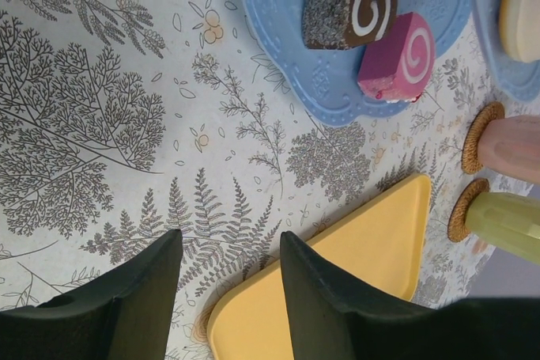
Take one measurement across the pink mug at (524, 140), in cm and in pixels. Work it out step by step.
Real size ≈ 7.9 cm
Endpoints: (523, 181), (526, 115)
Size in pixels = √((526 − 523)² + (181 − 115)²) = 66 px
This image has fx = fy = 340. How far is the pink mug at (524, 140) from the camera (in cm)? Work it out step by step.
Depth = focal length × real size ÷ size in pixels = 340 × 7.9 ÷ 66 = 40.7 cm
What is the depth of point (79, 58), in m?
0.17
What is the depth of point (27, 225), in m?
0.18
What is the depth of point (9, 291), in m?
0.19
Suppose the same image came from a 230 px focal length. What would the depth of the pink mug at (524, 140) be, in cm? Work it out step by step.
Depth = focal length × real size ÷ size in pixels = 230 × 7.9 ÷ 66 = 27.5 cm
